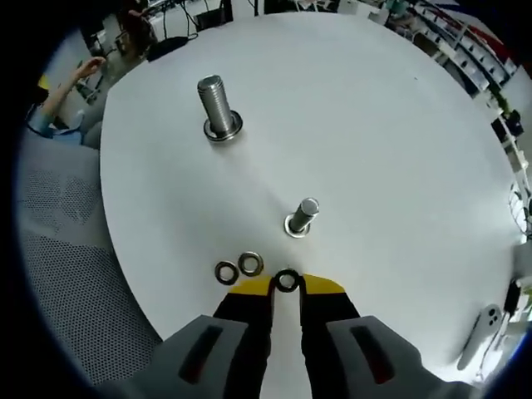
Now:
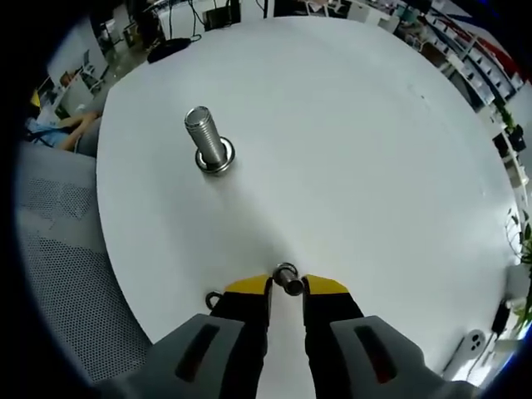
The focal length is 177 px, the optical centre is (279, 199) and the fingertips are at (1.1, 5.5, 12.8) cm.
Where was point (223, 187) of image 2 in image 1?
[229, 154]
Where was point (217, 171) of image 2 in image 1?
[224, 139]
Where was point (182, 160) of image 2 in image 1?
[189, 135]
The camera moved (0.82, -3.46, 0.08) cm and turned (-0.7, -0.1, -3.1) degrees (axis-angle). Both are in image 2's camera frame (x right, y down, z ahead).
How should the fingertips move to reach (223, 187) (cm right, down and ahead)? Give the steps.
In image 1: (229, 154)
Lens distortion: small
Corrected for the turn = (229, 154) rotated by (0.7, 0.1, 3.1) degrees = (232, 149)
Disparity in y = 149 − 187 = -38 px
Pixels from centre = 149 − 199 = -50 px
Depth = (focal length × move down − pixels from centre × move ahead) / disparity = (177 × (-3.46) − (-50) × 0.08) / (-38) = (-612.42 − (-4)) / (-38) = -608.42 / (-38) = 16.0 cm
Right of the camera ≈ -5.3 cm
Down from the camera ≈ -1.2 cm
From the fingertips = (right, down, depth) − fingertips = (-5.3, -1.2, 16.0) − (1.1, 5.5, 12.8) = (-6.4, -6.7, 3.2) cm
Between the fingers? no
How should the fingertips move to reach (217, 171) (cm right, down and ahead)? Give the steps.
In image 1: (224, 139)
Lens distortion: too large to triangulate
Depth by eye ≈ 14.7 cm
Right of the camera ≈ -5.5 cm
Down from the camera ≈ -2.5 cm
From the fingertips = (right, down, depth) − fingertips = (-5.5, -2.5, 14.7) − (1.1, 5.5, 12.8) = (-6.6, -8.0, 1.9) cm
Between the fingers? no
